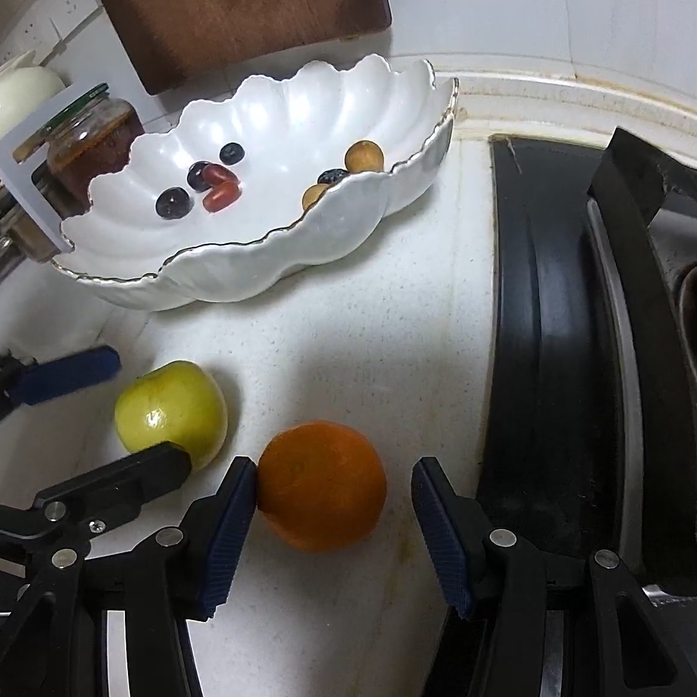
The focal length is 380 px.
The jar near (97,141) stays where it is. Does the orange near (321,486) need to be moved left or right to reach it?
left

With respect to the black gas stove near (631,372), is the white scalloped bowl near (230,245) on the right or the left as seen in the photo?
left

Compared to the orange near (321,486), is the apple near (170,411) more to the left or to the right in this photo?
left

If the apple near (170,411) is the reference, is the jar near (97,141) farther from the camera or closer?
farther

